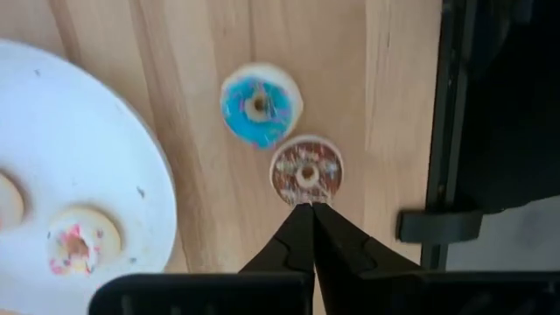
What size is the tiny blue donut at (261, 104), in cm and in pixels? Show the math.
Actual size ≈ 4.8 cm
Edges: (232, 75), (289, 132)
Size in the image = sqrt((289 - 232)^2 + (132 - 75)^2) = 81 px
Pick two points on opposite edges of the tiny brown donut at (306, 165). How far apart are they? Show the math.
Actual size ≈ 4.5 cm
Edges: (270, 172), (342, 167)
Size in the image = sqrt((342 - 270)^2 + (172 - 167)^2) = 72 px
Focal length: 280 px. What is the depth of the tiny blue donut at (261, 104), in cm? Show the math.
Distance from the camera = focal length * actual size / size in the image = 280 * 4.8 / 81 = 16.6 cm
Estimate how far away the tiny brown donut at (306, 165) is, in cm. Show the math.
Distance from the camera = focal length * actual size / size in the image = 280 * 4.5 / 72 = 17.5 cm
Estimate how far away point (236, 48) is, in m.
0.171
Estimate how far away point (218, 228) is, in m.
0.213
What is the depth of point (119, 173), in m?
0.195
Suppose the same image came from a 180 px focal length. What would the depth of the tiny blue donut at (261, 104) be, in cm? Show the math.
Distance from the camera = focal length * actual size / size in the image = 180 * 4.8 / 81 = 10.7 cm
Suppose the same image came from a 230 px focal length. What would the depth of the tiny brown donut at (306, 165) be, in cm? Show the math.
Distance from the camera = focal length * actual size / size in the image = 230 * 4.5 / 72 = 14.4 cm
